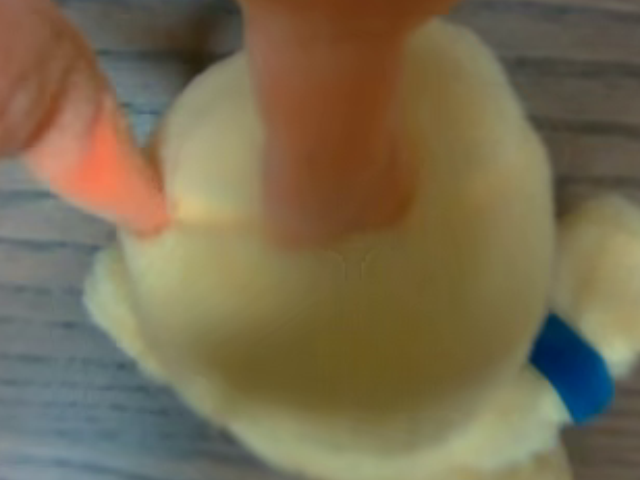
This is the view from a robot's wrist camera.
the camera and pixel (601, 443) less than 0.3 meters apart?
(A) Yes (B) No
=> A
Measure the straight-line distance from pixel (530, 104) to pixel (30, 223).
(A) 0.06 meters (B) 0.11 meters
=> B
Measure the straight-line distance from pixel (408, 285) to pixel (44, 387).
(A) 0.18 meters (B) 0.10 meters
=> B
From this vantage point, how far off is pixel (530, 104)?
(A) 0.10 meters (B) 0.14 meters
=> B
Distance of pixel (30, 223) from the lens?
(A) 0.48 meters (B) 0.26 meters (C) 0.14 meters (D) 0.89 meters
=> C
